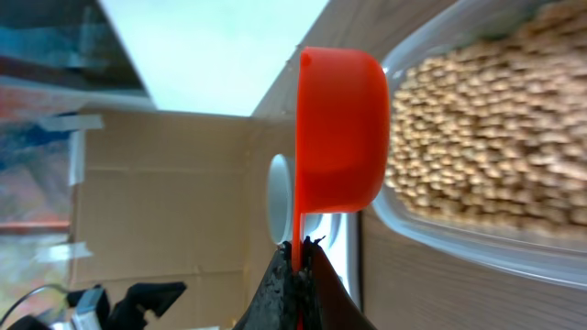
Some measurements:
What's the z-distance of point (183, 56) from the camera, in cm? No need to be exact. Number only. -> 69
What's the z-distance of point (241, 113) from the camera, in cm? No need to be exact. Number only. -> 117
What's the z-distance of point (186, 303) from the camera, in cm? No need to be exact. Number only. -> 108
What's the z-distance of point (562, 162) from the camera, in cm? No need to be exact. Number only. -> 12
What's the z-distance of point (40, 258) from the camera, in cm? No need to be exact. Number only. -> 98
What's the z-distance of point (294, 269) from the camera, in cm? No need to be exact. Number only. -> 8
